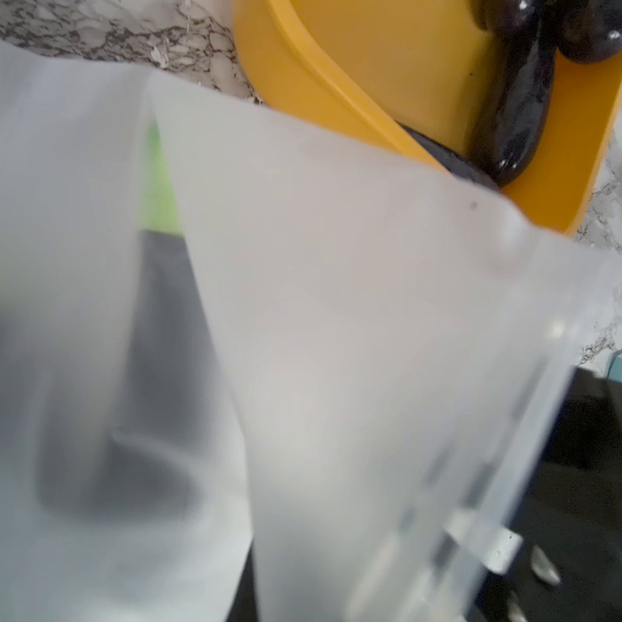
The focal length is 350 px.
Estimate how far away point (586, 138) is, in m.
0.24
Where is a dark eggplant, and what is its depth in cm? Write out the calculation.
Location: (508, 130)
Endpoints: (492, 88), (547, 109)
Size in pixels = sqrt((547 - 492)**2 + (109 - 88)**2) = 59 px
True size ~ 3.9 cm
Distance = focal length * true size / size in pixels = 350 * 3.9 / 59 = 23.1 cm
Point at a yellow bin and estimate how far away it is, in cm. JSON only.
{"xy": [359, 66], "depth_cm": 22.3}
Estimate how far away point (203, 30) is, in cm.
18.5
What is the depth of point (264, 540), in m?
0.08
